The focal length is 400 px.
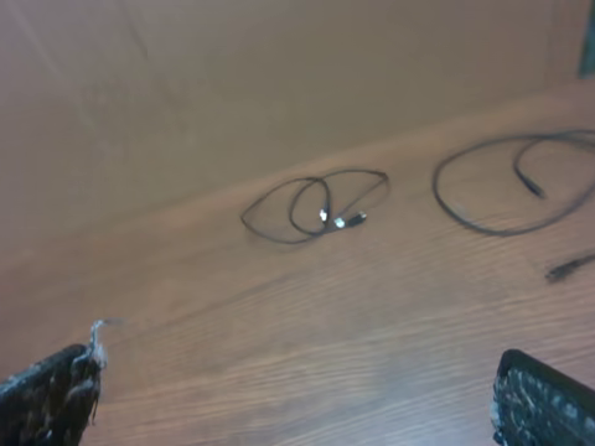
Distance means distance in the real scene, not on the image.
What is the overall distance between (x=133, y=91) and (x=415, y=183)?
456 mm

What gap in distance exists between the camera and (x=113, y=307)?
0.589 meters

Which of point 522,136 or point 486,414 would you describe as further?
point 522,136

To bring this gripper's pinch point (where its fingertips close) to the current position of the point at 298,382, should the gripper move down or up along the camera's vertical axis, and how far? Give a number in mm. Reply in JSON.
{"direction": "down", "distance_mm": 131}

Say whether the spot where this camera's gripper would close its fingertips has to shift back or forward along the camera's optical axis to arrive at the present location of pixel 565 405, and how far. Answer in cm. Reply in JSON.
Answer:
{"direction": "back", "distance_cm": 2.3}

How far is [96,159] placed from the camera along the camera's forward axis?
0.689 metres

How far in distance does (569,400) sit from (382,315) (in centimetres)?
38.7

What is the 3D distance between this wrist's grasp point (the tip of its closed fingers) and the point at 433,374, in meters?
0.335

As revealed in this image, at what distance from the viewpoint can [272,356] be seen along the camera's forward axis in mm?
452

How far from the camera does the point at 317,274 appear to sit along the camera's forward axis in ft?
1.712

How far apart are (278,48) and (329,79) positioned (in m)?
0.094

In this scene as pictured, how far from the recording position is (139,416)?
443 millimetres

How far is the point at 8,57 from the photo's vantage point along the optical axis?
0.576 metres

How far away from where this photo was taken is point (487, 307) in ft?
1.368

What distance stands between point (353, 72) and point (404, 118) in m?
0.127

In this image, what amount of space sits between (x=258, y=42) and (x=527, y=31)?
42.3cm

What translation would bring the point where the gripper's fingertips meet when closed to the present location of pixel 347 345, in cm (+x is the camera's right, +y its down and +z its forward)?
(5.3, 9.7, 33.8)

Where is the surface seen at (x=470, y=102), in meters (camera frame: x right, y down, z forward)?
(0.300, -0.209, 0.689)

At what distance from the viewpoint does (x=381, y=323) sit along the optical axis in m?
0.441

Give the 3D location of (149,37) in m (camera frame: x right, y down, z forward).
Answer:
(-0.214, -0.268, 0.579)

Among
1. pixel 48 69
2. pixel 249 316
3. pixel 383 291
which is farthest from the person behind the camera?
pixel 48 69

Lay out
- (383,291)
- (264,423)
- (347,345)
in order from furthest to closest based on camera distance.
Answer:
(383,291), (347,345), (264,423)

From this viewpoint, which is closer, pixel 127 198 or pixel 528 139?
pixel 528 139

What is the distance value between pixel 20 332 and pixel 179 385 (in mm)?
322

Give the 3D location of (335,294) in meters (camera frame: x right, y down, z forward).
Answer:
(0.046, 0.087, 0.490)

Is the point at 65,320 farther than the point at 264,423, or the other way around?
the point at 65,320

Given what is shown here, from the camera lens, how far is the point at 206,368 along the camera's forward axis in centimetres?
46.5
